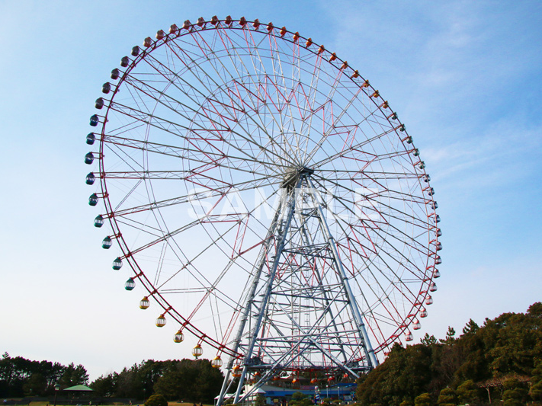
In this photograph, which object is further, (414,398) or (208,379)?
(208,379)

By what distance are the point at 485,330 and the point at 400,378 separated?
7.66m

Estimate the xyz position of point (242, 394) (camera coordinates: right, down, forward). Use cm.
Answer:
(-179, 1218, 2632)

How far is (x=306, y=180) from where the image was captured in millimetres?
28022

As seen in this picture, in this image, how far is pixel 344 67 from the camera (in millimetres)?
30830

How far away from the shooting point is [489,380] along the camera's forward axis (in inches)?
977

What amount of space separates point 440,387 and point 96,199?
76.3ft

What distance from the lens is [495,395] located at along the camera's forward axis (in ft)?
80.5

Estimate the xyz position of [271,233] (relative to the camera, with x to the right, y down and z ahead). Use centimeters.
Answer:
(1, 201, 2721)

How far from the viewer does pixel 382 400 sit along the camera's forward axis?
77.6 feet

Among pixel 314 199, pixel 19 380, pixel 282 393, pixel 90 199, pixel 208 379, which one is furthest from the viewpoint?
pixel 19 380

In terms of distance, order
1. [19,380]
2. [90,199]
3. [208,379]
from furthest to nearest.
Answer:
1. [19,380]
2. [208,379]
3. [90,199]

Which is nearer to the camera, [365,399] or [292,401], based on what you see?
[365,399]

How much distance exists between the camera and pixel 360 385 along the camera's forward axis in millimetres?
24039

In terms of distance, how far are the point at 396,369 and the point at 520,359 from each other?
7.48 metres

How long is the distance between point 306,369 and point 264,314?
399 centimetres

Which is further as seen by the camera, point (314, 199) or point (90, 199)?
point (314, 199)

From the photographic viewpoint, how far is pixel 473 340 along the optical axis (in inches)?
1066

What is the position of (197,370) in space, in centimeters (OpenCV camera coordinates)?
(-1230, 2794, 6911)

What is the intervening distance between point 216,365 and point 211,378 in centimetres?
4884

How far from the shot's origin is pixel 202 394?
64.1 meters

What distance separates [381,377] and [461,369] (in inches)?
214

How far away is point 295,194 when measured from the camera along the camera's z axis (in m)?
28.1
